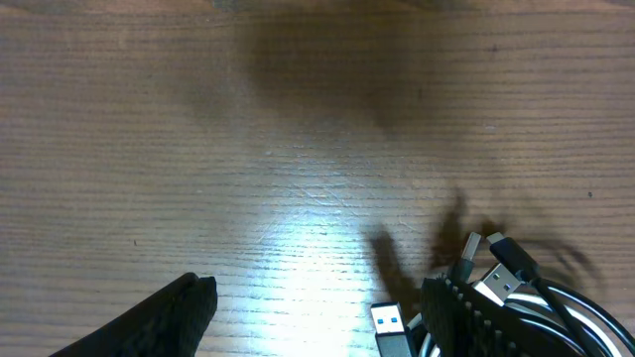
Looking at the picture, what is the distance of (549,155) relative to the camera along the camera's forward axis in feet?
0.517

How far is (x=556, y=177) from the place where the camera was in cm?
16.0

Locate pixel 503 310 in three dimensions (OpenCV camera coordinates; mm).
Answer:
(40, 29, 70)

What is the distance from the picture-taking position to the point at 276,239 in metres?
0.166

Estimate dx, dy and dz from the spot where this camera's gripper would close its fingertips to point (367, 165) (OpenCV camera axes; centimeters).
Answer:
(2.4, -4.1, 6.3)

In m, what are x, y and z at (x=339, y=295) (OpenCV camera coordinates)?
(0.011, 0.062, 0.173)

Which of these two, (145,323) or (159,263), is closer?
(145,323)

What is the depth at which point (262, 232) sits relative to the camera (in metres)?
0.165

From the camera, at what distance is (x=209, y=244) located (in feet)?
0.546

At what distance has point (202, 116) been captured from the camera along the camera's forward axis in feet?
0.501

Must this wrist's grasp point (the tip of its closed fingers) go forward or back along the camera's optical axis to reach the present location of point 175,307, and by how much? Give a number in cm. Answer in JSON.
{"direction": "back", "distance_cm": 1.7}

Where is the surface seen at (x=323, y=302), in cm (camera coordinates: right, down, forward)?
(0.2, 6.7, 17.4)

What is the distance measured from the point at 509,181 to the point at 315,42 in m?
0.117

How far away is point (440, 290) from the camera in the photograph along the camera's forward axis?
94mm

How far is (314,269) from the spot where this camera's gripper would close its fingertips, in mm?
76

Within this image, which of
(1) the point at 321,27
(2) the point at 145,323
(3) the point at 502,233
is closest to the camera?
(2) the point at 145,323

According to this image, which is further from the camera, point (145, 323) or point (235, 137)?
point (235, 137)

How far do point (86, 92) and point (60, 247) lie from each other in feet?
0.269

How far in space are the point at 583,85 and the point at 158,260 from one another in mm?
227

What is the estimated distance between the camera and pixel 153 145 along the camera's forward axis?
155 millimetres

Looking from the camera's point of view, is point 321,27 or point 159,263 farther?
point 159,263

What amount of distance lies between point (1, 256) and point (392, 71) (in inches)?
8.63

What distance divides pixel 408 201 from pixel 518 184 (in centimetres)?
5.6

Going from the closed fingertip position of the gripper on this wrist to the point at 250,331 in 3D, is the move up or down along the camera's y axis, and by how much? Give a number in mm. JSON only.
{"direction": "down", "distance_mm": 51}

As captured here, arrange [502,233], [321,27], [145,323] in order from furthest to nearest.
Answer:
[502,233], [321,27], [145,323]

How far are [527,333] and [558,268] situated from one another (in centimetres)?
14.2

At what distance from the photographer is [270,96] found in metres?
0.151
